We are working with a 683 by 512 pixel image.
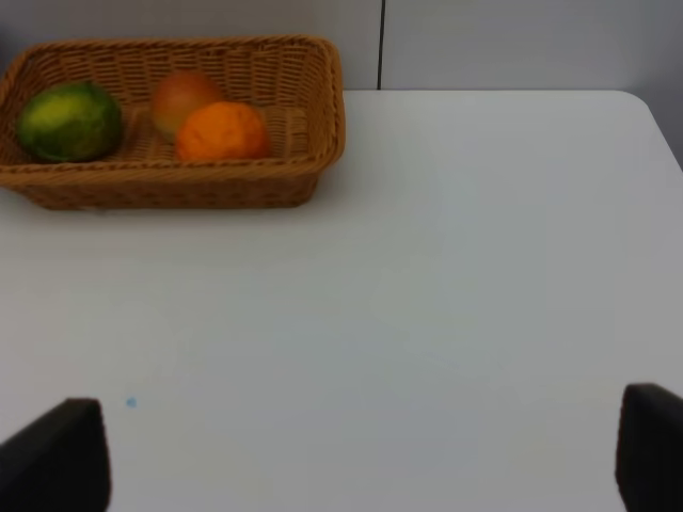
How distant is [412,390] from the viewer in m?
0.426

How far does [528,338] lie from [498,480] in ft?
0.356

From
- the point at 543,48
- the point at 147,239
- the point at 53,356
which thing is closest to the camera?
the point at 53,356

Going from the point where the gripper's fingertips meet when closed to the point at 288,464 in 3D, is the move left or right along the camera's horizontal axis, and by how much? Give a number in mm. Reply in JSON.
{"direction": "left", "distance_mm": 36}

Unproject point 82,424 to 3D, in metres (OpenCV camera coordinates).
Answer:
(-0.043, 0.027, 0.109)

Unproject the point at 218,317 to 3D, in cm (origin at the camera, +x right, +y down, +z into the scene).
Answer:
(-8.9, 4.1, 46.9)

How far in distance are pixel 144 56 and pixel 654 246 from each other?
0.473 meters

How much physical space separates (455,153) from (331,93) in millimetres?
133

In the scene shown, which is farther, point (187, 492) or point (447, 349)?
point (447, 349)

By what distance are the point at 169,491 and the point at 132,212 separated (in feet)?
0.819

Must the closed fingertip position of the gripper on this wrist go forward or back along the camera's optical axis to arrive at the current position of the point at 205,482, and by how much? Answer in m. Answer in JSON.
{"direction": "forward", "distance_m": 0.267}

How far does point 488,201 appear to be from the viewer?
54.9 cm

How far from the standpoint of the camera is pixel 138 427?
41.1 centimetres

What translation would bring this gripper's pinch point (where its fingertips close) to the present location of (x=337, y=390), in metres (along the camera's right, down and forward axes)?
(-0.007, 0.056, 0.307)

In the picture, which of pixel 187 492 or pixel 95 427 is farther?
pixel 187 492

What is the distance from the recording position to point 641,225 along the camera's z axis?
1.733 feet

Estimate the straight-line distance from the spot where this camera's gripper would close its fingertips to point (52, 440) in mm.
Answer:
53

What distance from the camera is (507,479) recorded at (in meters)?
0.386

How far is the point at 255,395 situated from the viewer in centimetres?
42.6

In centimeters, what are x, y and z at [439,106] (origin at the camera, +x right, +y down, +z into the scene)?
(9.8, -15.4, 64.3)

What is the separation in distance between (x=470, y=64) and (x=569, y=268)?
24.5 cm

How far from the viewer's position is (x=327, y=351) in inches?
17.62

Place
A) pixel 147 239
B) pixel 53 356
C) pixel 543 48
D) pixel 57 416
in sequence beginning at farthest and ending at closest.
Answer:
pixel 543 48
pixel 147 239
pixel 53 356
pixel 57 416

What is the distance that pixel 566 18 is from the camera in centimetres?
59.5

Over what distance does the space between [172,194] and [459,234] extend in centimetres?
23.3

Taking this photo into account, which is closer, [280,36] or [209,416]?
[209,416]

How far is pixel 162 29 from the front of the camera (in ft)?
1.987
